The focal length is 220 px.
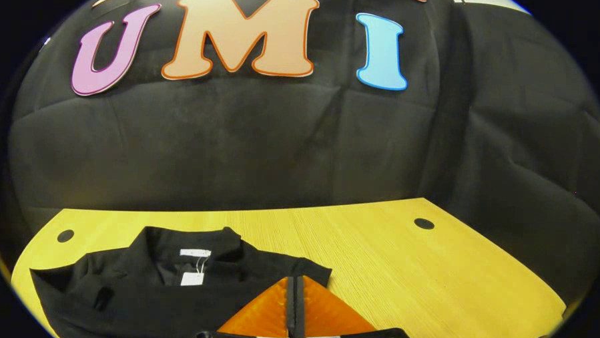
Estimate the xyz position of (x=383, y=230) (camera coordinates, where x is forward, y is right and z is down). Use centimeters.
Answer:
(41.3, 18.1, 14.8)

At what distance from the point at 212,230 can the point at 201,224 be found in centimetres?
3.2

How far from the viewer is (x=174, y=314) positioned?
15.2 cm

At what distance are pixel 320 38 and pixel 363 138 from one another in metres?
0.31

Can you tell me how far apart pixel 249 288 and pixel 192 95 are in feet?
1.37

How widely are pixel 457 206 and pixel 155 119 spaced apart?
95.5cm

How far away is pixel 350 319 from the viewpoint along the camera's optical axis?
0.07 metres

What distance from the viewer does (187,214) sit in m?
0.40

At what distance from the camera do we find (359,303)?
0.22m

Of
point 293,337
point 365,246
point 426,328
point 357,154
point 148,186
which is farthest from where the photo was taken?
point 357,154

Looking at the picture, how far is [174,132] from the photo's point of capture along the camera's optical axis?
1.288 feet

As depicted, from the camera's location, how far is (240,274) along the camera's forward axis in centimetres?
24.3

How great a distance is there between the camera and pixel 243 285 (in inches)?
8.69

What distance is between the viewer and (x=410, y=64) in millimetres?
485

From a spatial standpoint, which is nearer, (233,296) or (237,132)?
(233,296)

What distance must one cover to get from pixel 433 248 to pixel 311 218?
0.28m

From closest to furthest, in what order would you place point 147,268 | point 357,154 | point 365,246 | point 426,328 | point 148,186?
point 426,328, point 147,268, point 365,246, point 148,186, point 357,154

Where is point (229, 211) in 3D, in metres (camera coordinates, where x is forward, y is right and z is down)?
(0.439, -0.157, 0.104)

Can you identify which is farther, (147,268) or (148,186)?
(148,186)

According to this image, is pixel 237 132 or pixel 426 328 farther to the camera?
pixel 237 132

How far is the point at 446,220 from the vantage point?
47.3cm

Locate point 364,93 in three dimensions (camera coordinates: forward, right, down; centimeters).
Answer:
(48.4, 15.9, -21.7)

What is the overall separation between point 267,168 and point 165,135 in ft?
0.82
